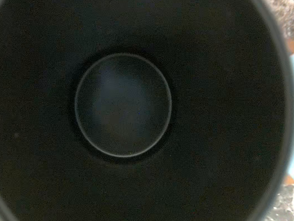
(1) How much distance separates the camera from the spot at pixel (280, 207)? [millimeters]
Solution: approx. 168 mm
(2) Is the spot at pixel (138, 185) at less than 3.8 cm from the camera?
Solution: nope
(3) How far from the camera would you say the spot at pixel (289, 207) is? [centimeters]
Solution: approx. 16.9 cm
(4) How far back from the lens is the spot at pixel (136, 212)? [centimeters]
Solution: approx. 8.1 cm
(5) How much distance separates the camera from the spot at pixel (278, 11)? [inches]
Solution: approx. 7.0 in
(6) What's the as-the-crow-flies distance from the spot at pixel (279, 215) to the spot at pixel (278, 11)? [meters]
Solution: approx. 0.160 m
